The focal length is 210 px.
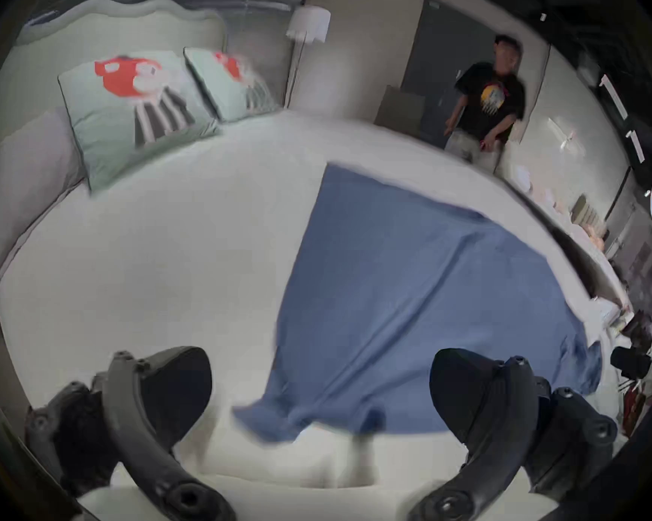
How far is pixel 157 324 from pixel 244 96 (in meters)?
0.863

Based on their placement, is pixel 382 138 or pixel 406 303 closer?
pixel 406 303

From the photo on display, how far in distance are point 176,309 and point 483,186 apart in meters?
1.150

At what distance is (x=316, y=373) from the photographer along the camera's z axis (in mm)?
157

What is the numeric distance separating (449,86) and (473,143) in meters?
1.362

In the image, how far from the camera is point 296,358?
6.38 inches

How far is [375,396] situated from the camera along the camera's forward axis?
150mm

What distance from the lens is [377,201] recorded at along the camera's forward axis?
0.367 m

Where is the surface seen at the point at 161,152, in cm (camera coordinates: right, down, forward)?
(-36.9, -23.7, 34.1)

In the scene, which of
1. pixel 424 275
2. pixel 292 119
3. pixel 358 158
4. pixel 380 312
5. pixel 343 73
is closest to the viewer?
pixel 380 312

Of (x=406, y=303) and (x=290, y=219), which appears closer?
(x=406, y=303)

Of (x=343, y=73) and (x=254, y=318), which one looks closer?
(x=254, y=318)

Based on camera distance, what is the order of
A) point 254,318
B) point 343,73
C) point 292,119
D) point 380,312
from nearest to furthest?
1. point 254,318
2. point 380,312
3. point 292,119
4. point 343,73

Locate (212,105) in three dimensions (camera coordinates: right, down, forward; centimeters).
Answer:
(-43.1, -57.7, 58.5)

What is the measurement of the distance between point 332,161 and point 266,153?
15.8 cm

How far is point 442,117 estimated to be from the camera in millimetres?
2006

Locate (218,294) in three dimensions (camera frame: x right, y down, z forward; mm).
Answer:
(-100, 33, 183)

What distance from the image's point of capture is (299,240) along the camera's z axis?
0.258m

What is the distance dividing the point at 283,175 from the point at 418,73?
105.84 inches

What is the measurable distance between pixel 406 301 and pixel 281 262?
144mm

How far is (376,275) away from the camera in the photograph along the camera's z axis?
0.798ft

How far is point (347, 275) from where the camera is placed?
0.235 m

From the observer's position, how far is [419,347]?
185 mm
